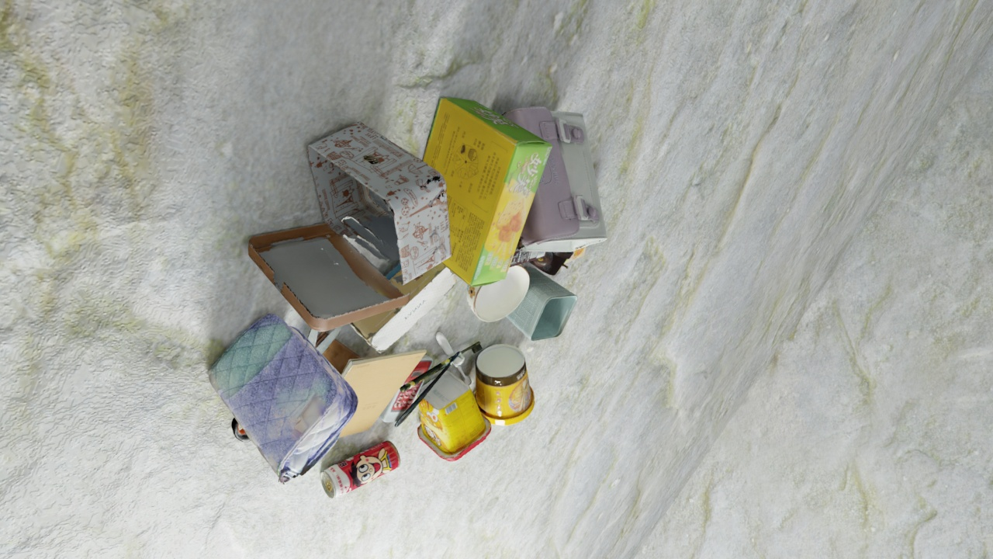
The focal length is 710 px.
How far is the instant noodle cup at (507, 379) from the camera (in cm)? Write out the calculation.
Opposite edges: (503, 344), (503, 424)
Actual size ≈ 15.2 cm
Apparent size = 424 - 344 = 80 px
Depth = focal length × actual size / apparent size = 710 × 15.2 / 80 = 134.9 cm
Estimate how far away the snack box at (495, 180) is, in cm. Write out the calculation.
Opposite edges: (500, 114), (447, 267)
Actual size ≈ 21.9 cm
Apparent size = √((500 - 447)² + (267 - 114)²) = 162 px
Depth = focal length × actual size / apparent size = 710 × 21.9 / 162 = 96.0 cm
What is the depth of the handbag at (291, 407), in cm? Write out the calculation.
Opposite edges: (230, 345), (330, 448)
Actual size ≈ 18.4 cm
Apparent size = √((330 - 230)² + (448 - 345)²) = 144 px
Depth = focal length × actual size / apparent size = 710 × 18.4 / 144 = 90.7 cm
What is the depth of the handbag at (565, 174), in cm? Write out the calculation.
Opposite edges: (544, 107), (561, 252)
Actual size ≈ 21.3 cm
Apparent size = √((561 - 544)² + (252 - 107)²) = 146 px
Depth = focal length × actual size / apparent size = 710 × 21.3 / 146 = 103.6 cm
